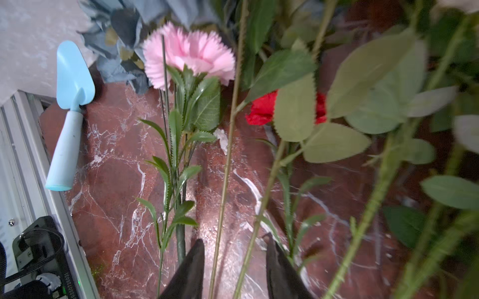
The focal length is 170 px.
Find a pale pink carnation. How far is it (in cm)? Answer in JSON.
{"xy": [189, 59], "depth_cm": 12.0}
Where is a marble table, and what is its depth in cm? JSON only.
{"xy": [116, 181], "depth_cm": 22.5}
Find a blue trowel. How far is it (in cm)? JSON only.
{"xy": [72, 103], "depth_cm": 24.3}
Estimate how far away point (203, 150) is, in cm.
20.0
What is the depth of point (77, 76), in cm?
24.7
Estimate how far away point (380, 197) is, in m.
0.137
